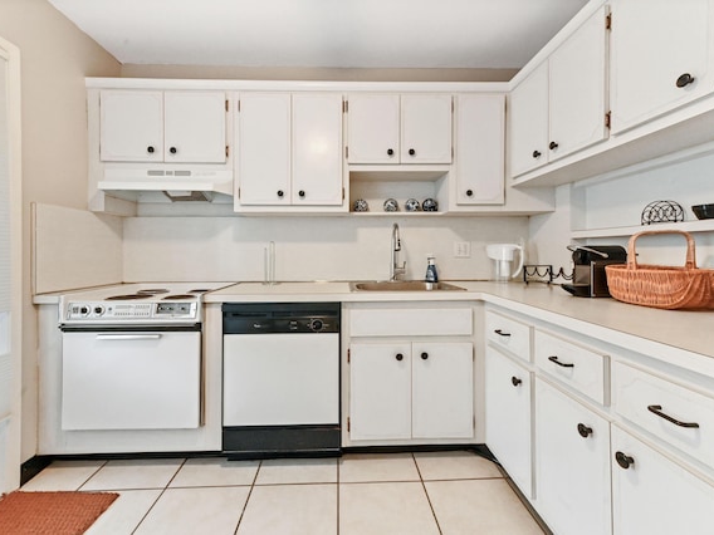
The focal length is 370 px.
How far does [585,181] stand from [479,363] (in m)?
1.22

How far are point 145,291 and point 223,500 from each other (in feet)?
4.12

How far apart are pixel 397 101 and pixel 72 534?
271 cm

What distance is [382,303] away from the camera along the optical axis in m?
2.01

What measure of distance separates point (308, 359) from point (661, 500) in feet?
4.74

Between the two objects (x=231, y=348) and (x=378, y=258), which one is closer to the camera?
(x=231, y=348)

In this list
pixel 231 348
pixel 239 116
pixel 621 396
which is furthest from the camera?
pixel 239 116

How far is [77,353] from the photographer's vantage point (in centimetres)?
183

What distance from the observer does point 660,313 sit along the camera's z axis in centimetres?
128

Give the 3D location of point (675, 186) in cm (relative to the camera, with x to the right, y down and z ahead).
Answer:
(141, -36, 167)

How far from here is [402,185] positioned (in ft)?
8.85

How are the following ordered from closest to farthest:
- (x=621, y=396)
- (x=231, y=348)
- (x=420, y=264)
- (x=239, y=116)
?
1. (x=621, y=396)
2. (x=231, y=348)
3. (x=239, y=116)
4. (x=420, y=264)

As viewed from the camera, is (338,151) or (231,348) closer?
(231,348)

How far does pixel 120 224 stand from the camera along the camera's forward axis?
253 cm

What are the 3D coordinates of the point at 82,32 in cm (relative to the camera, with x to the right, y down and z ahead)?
(-170, -146, 222)

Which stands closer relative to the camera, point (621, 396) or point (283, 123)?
point (621, 396)

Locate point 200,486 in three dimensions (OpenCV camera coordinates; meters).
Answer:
(-0.76, 1.06, 1.75)

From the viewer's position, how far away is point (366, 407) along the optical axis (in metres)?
1.99

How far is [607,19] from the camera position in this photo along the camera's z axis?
1.51 metres

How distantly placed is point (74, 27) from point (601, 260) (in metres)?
3.18

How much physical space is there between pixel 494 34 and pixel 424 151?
0.83m

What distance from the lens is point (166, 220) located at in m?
2.59

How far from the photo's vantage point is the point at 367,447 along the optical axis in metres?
2.03
